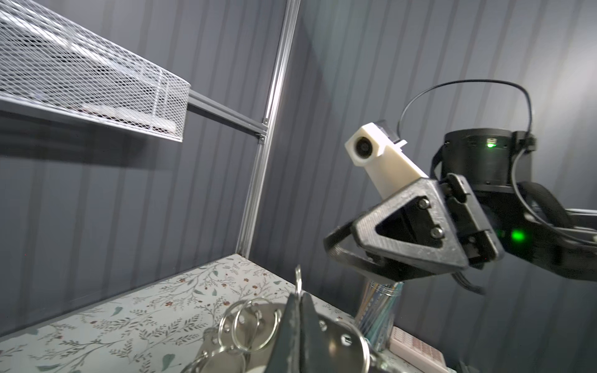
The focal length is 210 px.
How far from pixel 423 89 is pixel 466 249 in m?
0.556

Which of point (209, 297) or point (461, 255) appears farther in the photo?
point (209, 297)

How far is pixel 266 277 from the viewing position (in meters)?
0.683

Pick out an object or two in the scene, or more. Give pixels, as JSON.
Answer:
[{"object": "plate", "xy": [336, 343]}]

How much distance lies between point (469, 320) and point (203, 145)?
82.1 cm

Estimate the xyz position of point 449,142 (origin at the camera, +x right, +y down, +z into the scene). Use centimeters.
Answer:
(16.4, -4.5, 22.8)

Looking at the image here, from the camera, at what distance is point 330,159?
27.32 inches

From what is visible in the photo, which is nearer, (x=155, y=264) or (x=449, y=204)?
(x=449, y=204)

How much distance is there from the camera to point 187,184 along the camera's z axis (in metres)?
0.581

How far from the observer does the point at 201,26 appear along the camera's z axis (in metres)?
0.510

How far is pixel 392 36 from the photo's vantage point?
61.5 cm

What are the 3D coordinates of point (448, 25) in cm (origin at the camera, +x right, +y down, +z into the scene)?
(39.7, -39.9, 55.3)

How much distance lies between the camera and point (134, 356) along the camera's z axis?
35.6cm

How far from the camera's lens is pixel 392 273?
180 mm

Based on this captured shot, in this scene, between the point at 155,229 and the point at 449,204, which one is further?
the point at 155,229

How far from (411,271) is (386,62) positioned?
63.0 cm

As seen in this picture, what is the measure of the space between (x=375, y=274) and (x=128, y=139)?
20.59 inches

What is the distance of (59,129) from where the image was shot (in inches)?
13.93
